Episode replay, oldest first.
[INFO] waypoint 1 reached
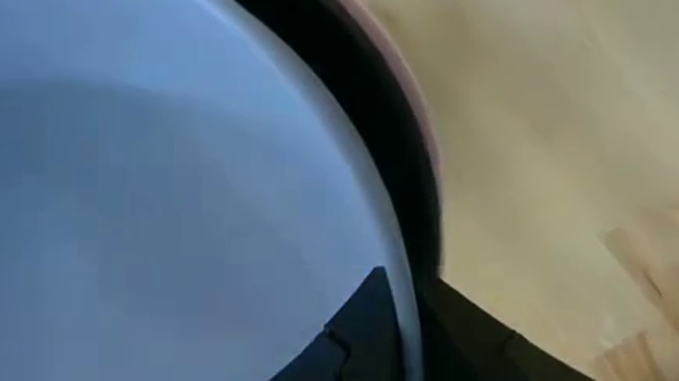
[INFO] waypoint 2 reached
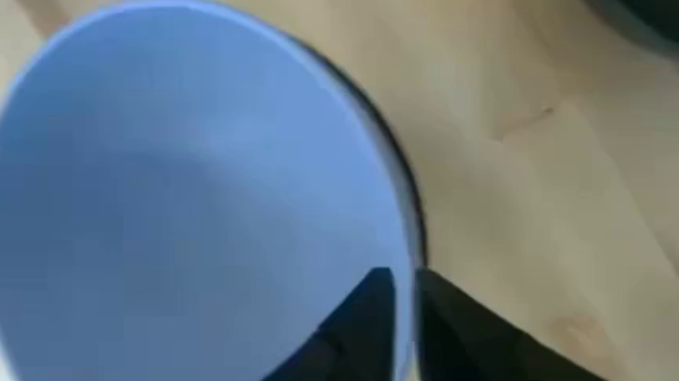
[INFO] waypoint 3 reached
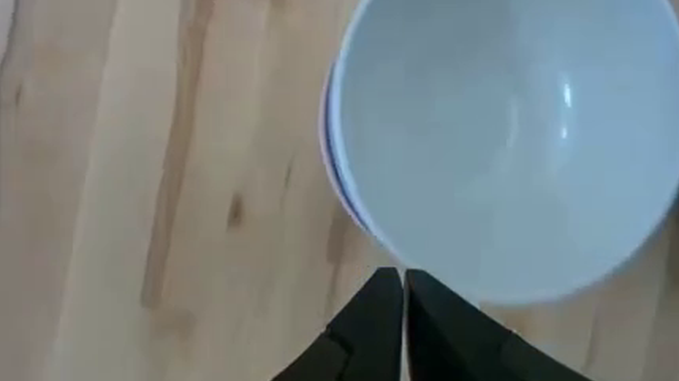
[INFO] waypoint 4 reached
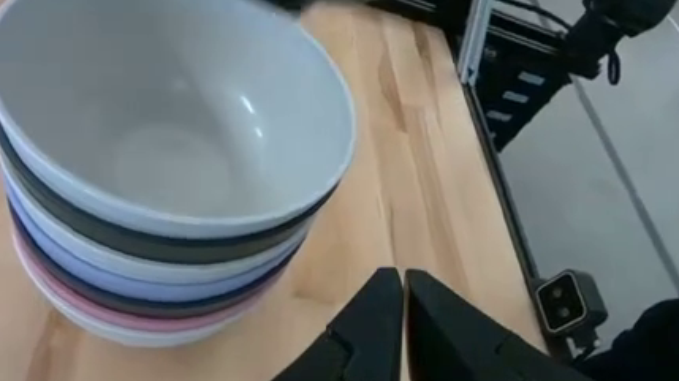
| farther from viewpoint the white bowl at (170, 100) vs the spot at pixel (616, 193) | the spot at pixel (616, 193) |
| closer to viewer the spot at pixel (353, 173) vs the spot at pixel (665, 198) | the spot at pixel (353, 173) |
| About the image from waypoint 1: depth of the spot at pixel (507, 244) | 222 mm |
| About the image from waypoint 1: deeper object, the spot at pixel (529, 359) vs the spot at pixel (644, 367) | the spot at pixel (644, 367) |
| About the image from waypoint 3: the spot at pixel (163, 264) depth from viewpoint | 321 mm |
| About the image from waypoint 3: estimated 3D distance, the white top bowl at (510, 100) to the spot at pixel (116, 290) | 256 mm |
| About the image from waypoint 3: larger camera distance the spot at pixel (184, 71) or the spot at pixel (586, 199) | the spot at pixel (184, 71) |
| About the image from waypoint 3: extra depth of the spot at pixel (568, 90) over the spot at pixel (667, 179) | 39 mm |
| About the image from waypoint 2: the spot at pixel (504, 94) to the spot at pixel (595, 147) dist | 52 mm |
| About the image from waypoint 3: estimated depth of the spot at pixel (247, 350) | 329 mm |
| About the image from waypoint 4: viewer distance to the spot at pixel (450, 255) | 460 mm |
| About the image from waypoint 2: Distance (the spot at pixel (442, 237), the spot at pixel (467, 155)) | 43 mm |
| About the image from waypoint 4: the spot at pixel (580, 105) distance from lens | 2515 mm |
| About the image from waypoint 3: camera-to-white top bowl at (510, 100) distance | 254 mm |
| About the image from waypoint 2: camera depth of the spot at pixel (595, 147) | 246 mm |
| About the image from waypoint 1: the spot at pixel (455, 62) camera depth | 204 mm |
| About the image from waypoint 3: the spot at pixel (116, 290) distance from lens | 319 mm |
